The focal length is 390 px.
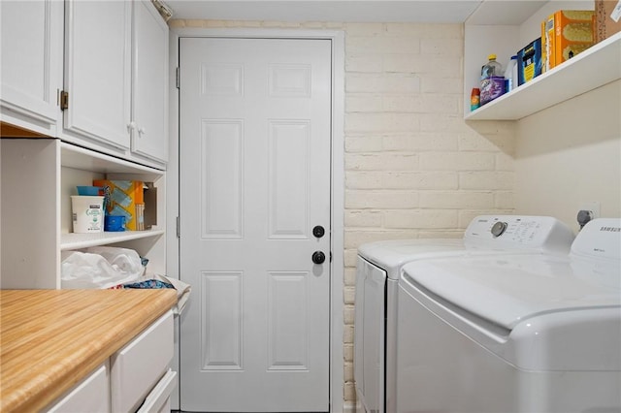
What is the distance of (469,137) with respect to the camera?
216cm

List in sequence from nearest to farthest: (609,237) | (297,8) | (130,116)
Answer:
(609,237)
(130,116)
(297,8)

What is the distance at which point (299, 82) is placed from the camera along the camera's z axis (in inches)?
84.0

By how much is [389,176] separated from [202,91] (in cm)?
113

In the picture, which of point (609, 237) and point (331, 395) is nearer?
point (609, 237)

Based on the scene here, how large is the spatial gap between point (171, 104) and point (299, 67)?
72 centimetres

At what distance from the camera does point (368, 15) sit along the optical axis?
80.7 inches

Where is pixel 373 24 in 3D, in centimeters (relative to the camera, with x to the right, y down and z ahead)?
(34, -100, 213)

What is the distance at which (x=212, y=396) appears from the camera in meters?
2.10

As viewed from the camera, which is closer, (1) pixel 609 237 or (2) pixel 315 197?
(1) pixel 609 237

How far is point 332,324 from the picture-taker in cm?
212

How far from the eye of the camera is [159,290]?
119 cm

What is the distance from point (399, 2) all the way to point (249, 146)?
1046 mm

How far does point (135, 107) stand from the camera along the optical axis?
5.32 feet

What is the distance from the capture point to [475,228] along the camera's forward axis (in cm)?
195

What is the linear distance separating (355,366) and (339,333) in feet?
0.68

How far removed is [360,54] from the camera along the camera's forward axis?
7.02 feet

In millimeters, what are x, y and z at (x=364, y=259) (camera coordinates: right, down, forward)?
(250, 245, 1806)

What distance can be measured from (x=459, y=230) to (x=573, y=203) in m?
0.58

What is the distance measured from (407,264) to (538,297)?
23.6 inches

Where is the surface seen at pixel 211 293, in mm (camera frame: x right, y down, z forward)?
(-541, 473, 2117)

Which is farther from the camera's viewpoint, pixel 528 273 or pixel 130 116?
pixel 130 116

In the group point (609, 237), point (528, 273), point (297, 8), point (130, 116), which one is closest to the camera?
point (528, 273)
